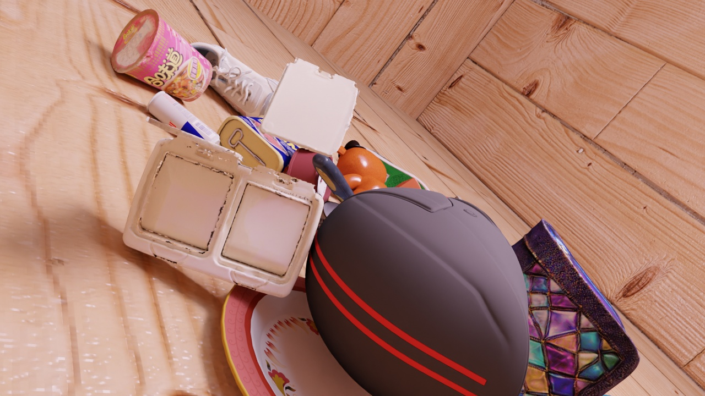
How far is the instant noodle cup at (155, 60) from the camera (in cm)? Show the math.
Opposite edges: (119, 34), (211, 75)
True size ≈ 14.3 cm
Size in the image = √((211 − 119)² + (75 − 34)²) = 101 px
Focal length ≈ 510 px
Distance from the camera = focal length × true size ÷ size in the image = 510 × 14.3 ÷ 101 = 72.2 cm
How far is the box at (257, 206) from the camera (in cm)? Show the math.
Opposite edges: (297, 58), (227, 281)
True size ≈ 17.3 cm
Size in the image = √((297 − 227)² + (281 − 58)²) = 234 px
Distance from the camera = focal length × true size ÷ size in the image = 510 × 17.3 ÷ 234 = 37.7 cm
